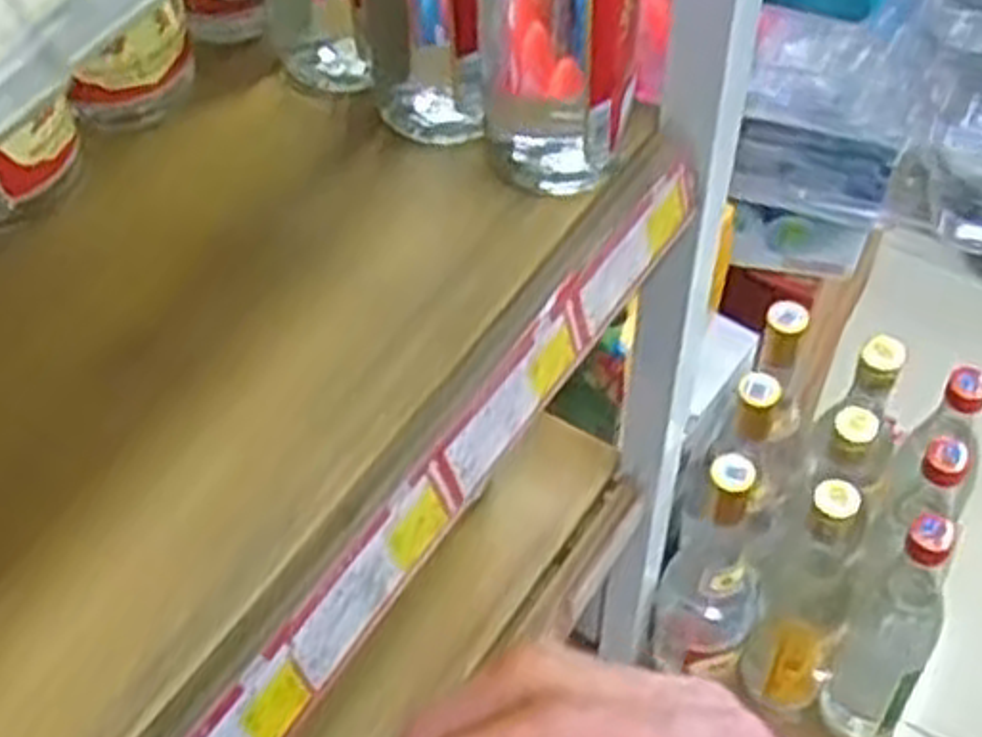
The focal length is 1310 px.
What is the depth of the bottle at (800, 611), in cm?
96.5
